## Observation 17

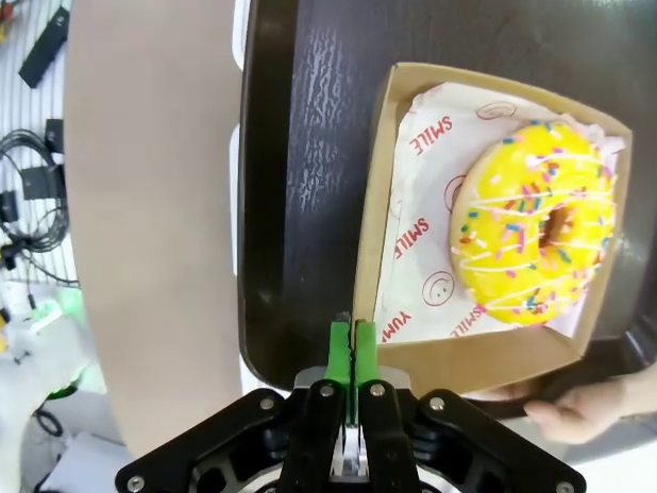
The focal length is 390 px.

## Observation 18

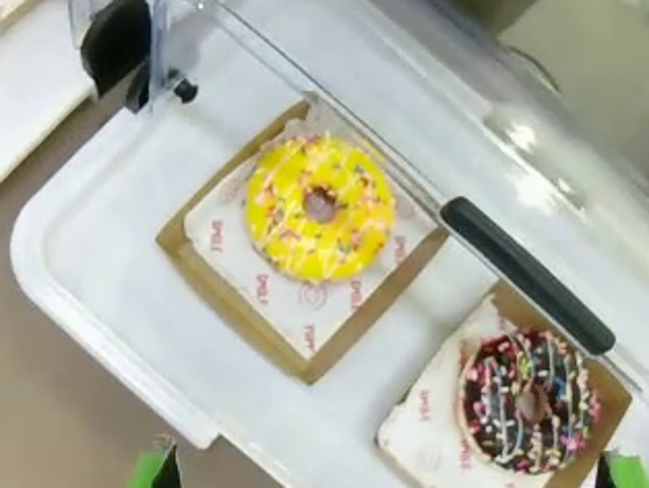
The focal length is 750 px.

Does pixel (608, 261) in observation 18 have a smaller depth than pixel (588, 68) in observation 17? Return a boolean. False
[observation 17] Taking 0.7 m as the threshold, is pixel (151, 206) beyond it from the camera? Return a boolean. False
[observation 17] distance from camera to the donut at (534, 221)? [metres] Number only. 0.138
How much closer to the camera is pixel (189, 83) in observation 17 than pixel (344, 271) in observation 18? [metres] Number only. 0.072
